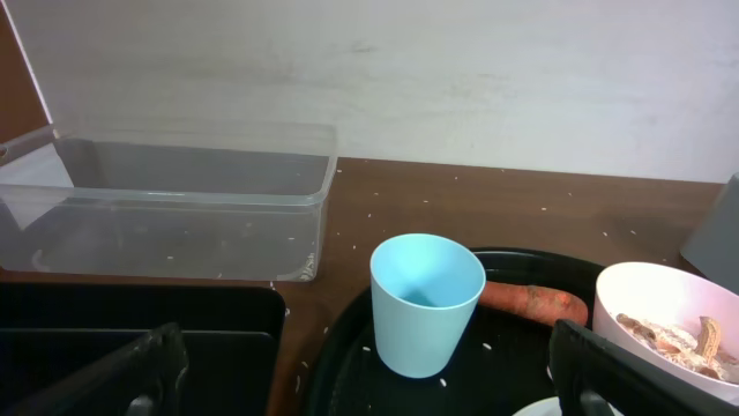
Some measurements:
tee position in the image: not in view
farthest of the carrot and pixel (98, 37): pixel (98, 37)
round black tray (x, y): (515, 354)
